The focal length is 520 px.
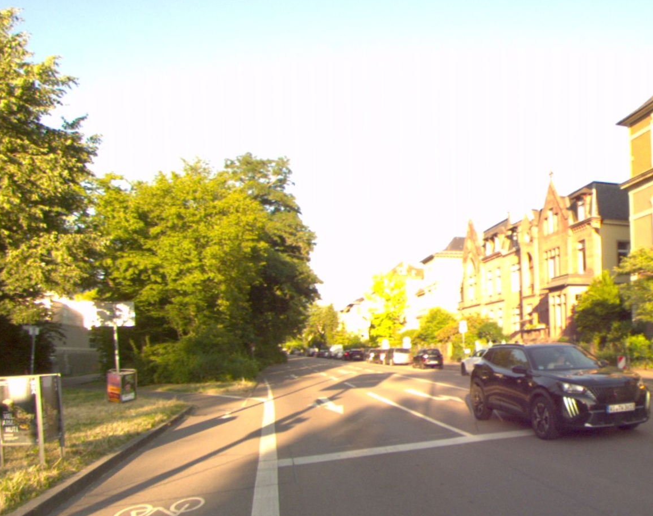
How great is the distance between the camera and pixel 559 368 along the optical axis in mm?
8974

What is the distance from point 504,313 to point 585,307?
1864cm

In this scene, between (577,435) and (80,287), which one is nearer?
(577,435)

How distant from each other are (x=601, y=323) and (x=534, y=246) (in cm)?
1331

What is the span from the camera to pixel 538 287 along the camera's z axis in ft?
134

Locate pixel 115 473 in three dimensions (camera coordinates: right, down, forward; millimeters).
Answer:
(-3105, 3364, 8942)

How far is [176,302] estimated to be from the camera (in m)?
30.6

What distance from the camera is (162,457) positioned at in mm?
9654

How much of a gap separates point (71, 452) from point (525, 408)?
23.6 ft

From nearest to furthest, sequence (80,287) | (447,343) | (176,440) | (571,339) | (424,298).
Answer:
(176,440), (80,287), (571,339), (447,343), (424,298)

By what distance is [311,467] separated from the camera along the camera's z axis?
299 inches

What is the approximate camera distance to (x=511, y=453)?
689cm

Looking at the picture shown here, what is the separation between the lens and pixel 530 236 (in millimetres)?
42255

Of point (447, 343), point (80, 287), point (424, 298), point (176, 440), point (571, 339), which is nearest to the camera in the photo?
point (176, 440)

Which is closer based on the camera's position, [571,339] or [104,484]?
[104,484]

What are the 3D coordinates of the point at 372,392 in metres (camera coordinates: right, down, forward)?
(1.64, 4.80, 18.70)

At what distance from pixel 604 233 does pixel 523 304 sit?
12.4 metres

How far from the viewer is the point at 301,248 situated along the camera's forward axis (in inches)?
1940

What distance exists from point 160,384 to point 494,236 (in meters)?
35.1

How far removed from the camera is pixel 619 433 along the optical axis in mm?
7329

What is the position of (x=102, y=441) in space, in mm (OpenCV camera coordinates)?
(-4008, 3511, 11073)

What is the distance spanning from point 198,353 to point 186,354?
0.63 m

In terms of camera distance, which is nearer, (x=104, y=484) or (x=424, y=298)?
(x=104, y=484)
